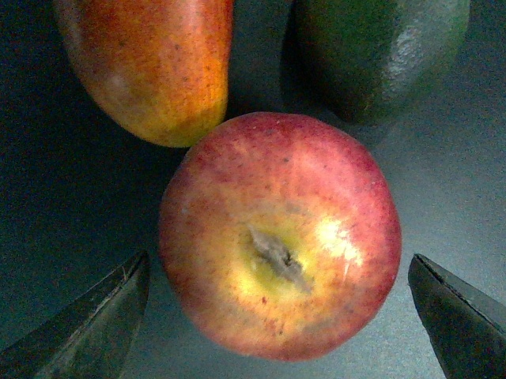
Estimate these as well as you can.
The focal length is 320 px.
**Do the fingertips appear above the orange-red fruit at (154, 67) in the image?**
no

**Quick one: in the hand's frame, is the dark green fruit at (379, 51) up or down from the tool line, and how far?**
up by 0.059 m

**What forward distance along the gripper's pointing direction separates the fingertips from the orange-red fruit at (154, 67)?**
0.029 m

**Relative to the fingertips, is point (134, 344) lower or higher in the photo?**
lower

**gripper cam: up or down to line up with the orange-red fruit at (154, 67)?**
up

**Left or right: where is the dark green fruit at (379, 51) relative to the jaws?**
right

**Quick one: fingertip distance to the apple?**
0.029 m

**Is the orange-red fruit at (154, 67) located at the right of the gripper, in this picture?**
no

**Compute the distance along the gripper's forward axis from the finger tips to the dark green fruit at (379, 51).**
0.033 m

